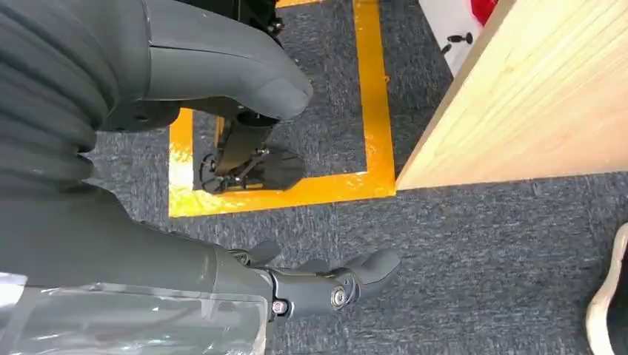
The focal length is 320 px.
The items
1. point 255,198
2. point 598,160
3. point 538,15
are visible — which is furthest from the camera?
point 255,198

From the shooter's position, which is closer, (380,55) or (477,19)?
(477,19)

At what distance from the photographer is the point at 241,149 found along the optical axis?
512 millimetres

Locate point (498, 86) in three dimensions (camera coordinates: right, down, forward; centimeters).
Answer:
(15.5, -7.9, 26.8)

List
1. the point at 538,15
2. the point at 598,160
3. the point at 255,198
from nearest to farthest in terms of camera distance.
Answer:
1. the point at 538,15
2. the point at 598,160
3. the point at 255,198

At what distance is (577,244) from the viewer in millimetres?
649

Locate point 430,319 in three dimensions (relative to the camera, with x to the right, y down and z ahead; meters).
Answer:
(0.237, 0.286, 0.650)

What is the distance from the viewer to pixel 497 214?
67.8 cm

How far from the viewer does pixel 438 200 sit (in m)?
0.699

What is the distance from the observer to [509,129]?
0.374 meters

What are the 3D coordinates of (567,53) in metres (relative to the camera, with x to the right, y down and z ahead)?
(0.180, -0.090, 0.225)

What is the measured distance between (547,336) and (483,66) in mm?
642

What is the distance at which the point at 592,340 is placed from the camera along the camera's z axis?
571 millimetres

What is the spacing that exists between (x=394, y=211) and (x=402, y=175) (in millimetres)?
124

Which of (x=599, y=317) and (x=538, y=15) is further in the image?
(x=599, y=317)

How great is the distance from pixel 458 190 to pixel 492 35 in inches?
21.49

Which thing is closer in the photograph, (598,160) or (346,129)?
(598,160)

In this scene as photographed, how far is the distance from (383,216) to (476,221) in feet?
0.638

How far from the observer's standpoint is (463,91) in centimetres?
27.2

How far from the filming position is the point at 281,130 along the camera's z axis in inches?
30.59

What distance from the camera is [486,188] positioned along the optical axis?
69.3 cm

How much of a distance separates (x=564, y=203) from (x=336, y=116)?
0.525m

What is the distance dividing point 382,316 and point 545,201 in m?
0.422
